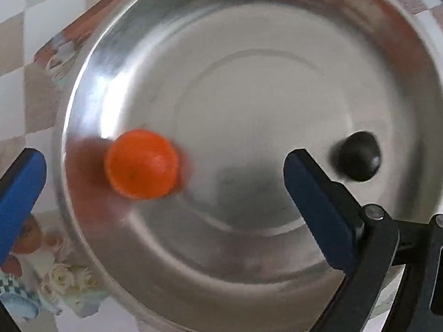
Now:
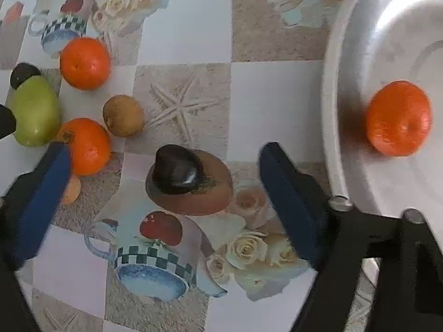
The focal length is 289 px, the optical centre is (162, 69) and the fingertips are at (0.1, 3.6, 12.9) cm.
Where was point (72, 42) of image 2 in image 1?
out of view
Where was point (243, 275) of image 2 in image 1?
[66, 298]
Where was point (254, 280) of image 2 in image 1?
[75, 301]
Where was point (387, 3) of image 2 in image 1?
[139, 46]
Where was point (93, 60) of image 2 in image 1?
out of view
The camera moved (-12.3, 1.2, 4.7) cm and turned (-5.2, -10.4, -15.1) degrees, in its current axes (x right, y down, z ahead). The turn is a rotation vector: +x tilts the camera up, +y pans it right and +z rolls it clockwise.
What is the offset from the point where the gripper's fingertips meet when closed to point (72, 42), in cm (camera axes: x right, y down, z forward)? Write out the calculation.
In image 1: out of view, so can't triangulate
Estimated depth: about 19.9 cm
Right of the camera: about -6.4 cm
Down from the camera: about -1.9 cm
From the fingertips = (right, down, depth) - fingertips = (-6.4, -1.9, 19.9) - (0.1, 3.6, 12.9) = (-6.5, -5.5, 7.0) cm
Would the fingertips close on that exact spot? no
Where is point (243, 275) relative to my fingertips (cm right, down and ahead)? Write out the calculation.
In image 1: (66, 298)
Lens distortion: too large to triangulate
Estimated depth: about 12.8 cm
Right of the camera: about 4.6 cm
Down from the camera: about 11.7 cm
From the fingertips = (right, down, depth) - fingertips = (4.6, 11.7, 12.8) - (0.1, 3.6, 12.9) = (4.5, 8.1, -0.1) cm
Would the fingertips close on that exact spot? no
